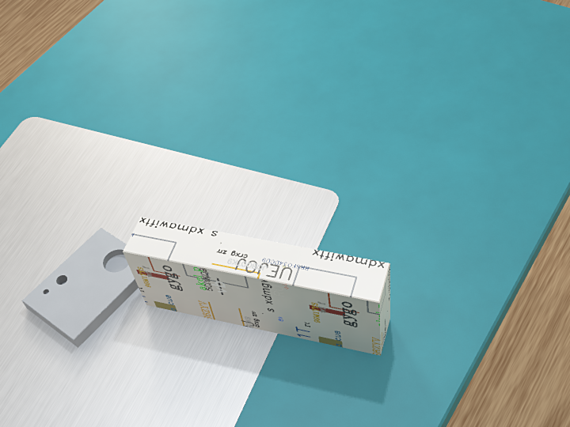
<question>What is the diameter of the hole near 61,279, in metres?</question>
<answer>0.010 m</answer>
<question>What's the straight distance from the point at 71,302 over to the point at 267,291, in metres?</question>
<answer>0.194 m</answer>
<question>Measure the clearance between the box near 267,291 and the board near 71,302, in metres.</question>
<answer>0.007 m</answer>
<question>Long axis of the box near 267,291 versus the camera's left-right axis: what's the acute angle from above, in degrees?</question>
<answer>17 deg</answer>
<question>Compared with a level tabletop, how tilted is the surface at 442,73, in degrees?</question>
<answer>0 deg</answer>
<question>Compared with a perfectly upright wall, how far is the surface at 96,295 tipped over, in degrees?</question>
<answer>90 deg</answer>
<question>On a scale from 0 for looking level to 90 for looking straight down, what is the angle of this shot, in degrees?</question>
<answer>51 deg</answer>
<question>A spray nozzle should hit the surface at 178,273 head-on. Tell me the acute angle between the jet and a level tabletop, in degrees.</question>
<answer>0 deg</answer>
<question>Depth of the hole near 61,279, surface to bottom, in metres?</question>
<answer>0.011 m</answer>
